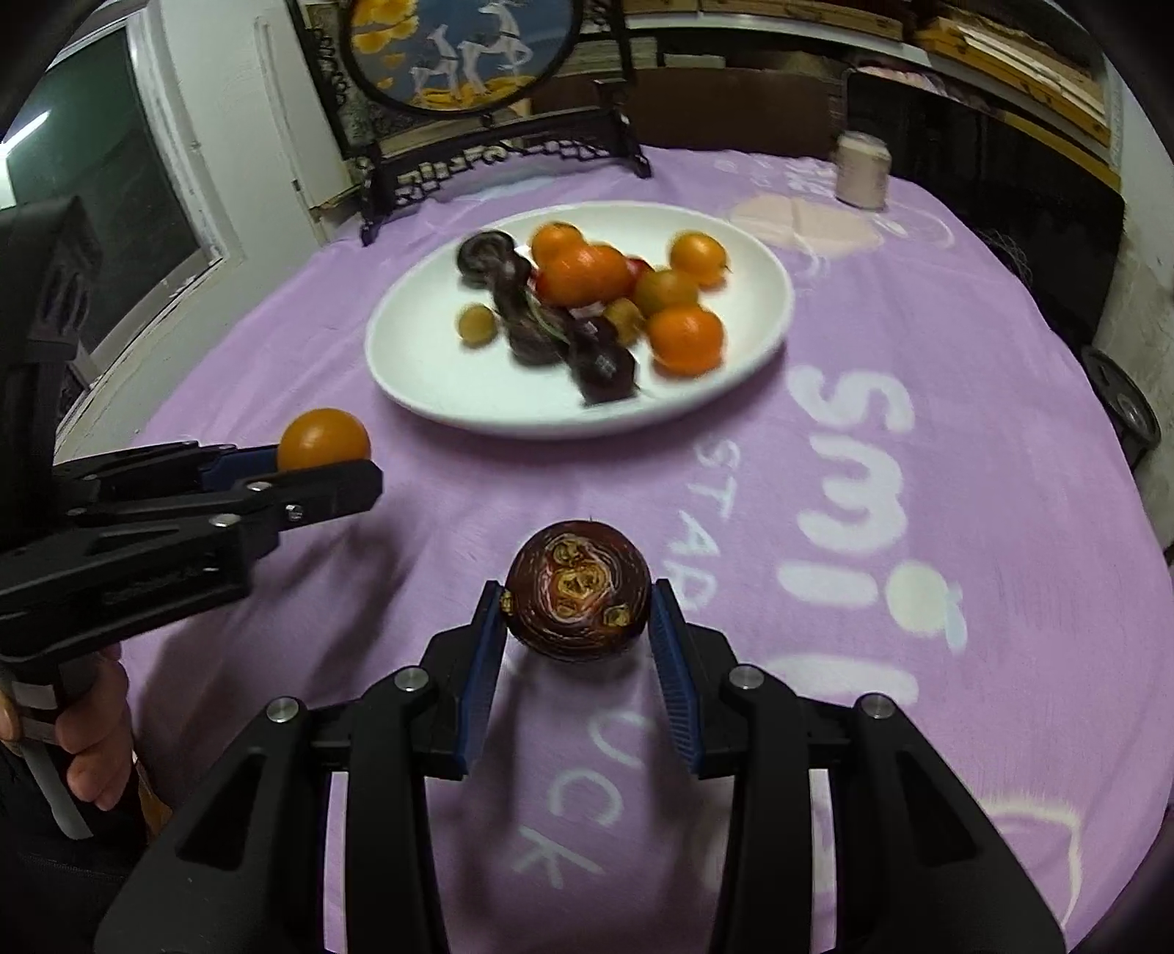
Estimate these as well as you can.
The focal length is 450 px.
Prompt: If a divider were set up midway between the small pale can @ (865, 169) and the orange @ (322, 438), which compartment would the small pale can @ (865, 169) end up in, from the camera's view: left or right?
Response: right

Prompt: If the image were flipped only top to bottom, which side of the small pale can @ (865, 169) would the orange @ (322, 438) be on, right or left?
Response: left

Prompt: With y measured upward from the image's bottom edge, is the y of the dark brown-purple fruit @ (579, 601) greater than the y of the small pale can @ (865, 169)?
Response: no

